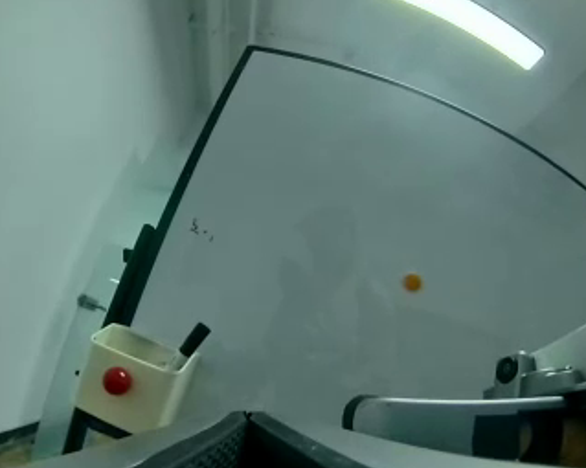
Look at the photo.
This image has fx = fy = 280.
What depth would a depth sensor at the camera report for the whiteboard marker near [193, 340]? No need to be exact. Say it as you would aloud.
eleven inches
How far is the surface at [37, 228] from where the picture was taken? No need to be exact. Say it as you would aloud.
forty-four inches
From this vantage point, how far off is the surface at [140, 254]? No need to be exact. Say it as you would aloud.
sixteen inches
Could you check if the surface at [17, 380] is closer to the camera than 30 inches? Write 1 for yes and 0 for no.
0
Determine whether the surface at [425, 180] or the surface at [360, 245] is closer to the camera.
the surface at [360, 245]
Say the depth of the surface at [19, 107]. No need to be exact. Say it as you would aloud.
thirty-three inches
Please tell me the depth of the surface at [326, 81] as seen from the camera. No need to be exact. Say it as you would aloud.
twenty-seven inches
